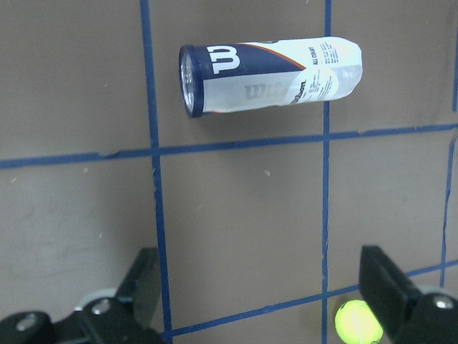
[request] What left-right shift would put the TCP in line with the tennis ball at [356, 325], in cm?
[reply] right by 15.6
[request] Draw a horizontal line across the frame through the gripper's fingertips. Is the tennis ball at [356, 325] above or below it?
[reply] Below
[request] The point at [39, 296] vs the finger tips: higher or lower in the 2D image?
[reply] Lower
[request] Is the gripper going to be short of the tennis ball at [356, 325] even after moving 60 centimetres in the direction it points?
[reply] Nope
